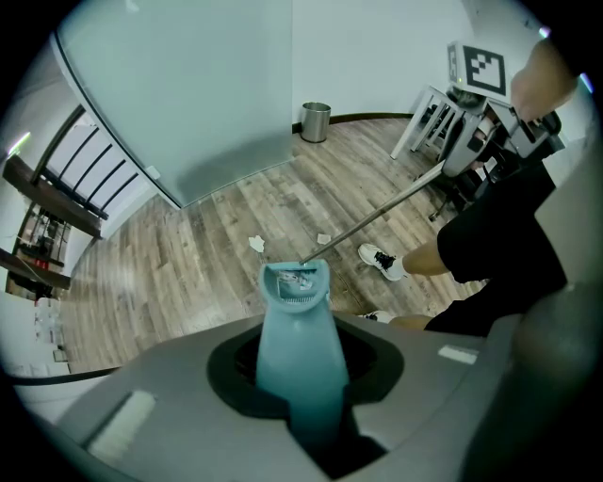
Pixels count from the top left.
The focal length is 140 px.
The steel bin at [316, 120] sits 36.7 in from the camera.
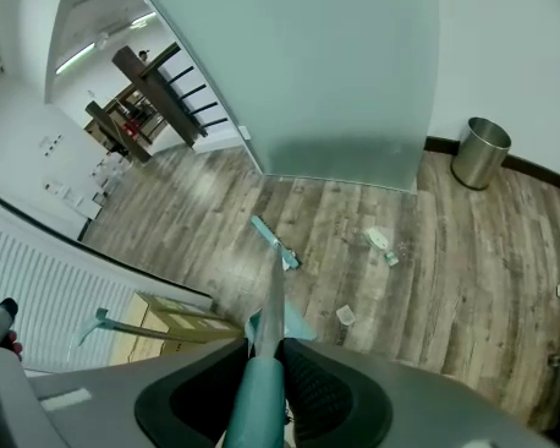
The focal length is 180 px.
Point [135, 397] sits 1.3 in from the camera.
